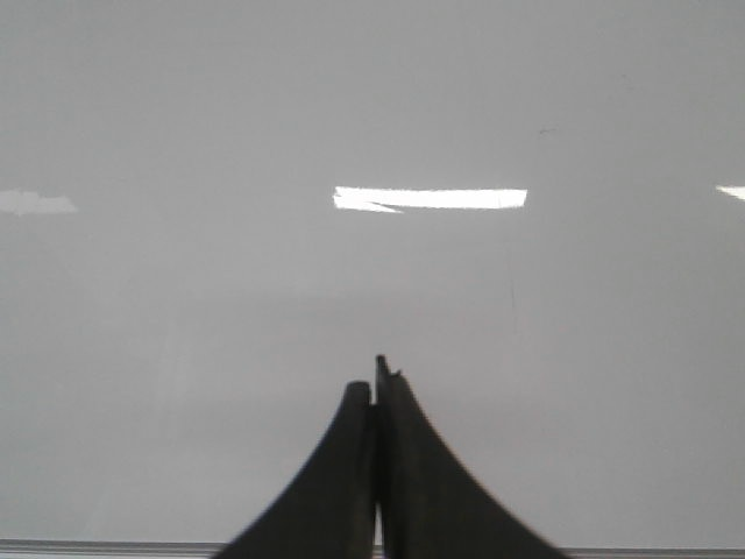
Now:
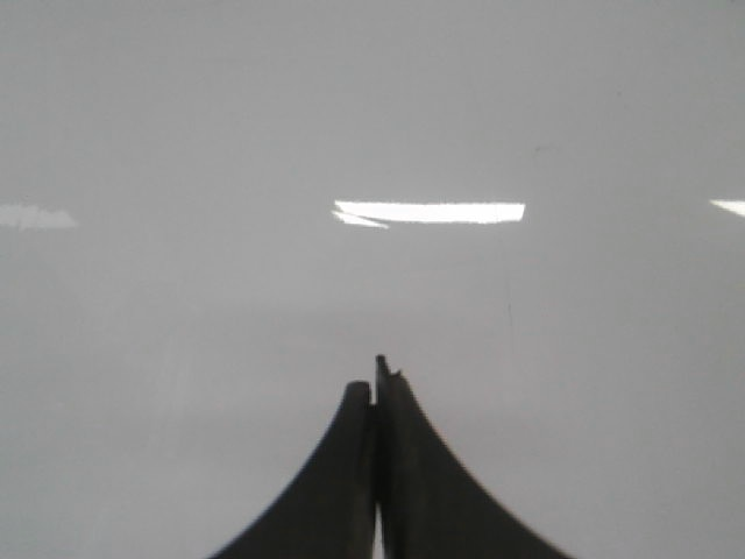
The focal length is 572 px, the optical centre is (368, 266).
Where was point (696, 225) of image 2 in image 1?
[701, 212]
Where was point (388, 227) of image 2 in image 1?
[390, 214]
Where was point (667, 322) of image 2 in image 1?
[670, 309]
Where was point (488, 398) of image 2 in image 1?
[490, 386]
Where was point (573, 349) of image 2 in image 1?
[575, 337]
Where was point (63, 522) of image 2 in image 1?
[65, 508]
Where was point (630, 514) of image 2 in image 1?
[631, 501]
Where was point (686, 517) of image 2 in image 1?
[687, 505]
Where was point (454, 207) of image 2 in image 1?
[457, 194]
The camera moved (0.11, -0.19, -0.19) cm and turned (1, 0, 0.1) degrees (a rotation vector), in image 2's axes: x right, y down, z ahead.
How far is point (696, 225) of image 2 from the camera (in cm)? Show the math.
Match in image 1: (701, 212)
Lens distortion: small
Without the rotation = (701, 212) rotated by (-1, 0, -0.1) degrees = (700, 221)
Parallax in x = 700 - 696 = 4 px, too small to triangulate
Estimated depth ~ 32.3 cm
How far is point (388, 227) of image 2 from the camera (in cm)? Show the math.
Match in image 1: (390, 214)
Lens distortion: small
Without the rotation = (390, 214) rotated by (-1, 0, -0.1) degrees = (390, 224)
Parallax in y = 224 - 227 = -3 px, too small to triangulate
Estimated depth ~ 33.5 cm
